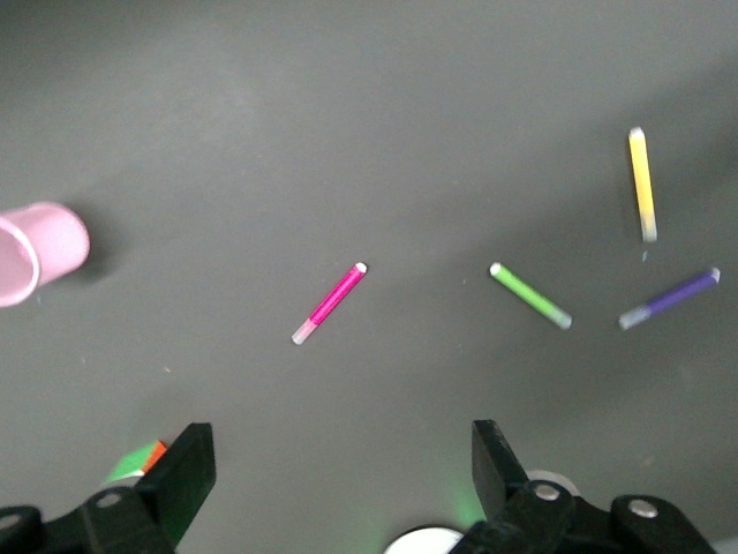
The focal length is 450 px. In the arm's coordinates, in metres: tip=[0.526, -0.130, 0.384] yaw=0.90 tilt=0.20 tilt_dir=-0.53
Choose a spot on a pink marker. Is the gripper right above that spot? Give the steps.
Pink marker: pixel (358, 271)
Spot straight below the gripper: (354, 243)
Gap right in the picture ≈ 0.003 m
Gap up in the picture ≈ -0.033 m
Picture right, in the arm's axes = (cos(yaw), sin(yaw)) = (cos(0.90), sin(0.90)) = (0.622, 0.783)
Picture up, in the arm's axes = (-sin(yaw), cos(yaw)) = (-0.783, 0.622)
Move = gap right · picture right + gap up · picture up = 0.003 · (0.622, 0.783) + (-0.033) · (-0.783, 0.622) = (0.028, -0.018) m
Goal = tip + move = (0.526, -0.130) + (0.028, -0.018) = (0.554, -0.148) m
Distance to move = √(0.028² + (-0.018)²) = 0.033 m
Lined up (within 0.02 m)? 0.033 ≥ 0.02, so no
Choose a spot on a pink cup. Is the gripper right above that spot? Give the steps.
Pink cup: pixel (44, 239)
Spot straight below the gripper: (354, 243)
Gap right in the picture ≈ -0.316 m
Gap up in the picture ≈ 0.026 m
Picture right, in the arm's axes = (cos(yaw), sin(yaw)) = (cos(0.90), sin(0.90)) = (0.622, 0.783)
Picture up, in the arm's axes = (-sin(yaw), cos(yaw)) = (-0.783, 0.622)
Move = gap right · picture right + gap up · picture up = -0.316 · (0.622, 0.783) + 0.026 · (-0.783, 0.622) = (-0.217, -0.231) m
Goal = tip + move = (0.526, -0.130) + (-0.217, -0.231) = (0.309, -0.361) m
Distance to move = √((-0.217)² + (-0.231)²) = 0.317 m
Lined up (within 0.02 m)? 0.317 ≥ 0.02, so no
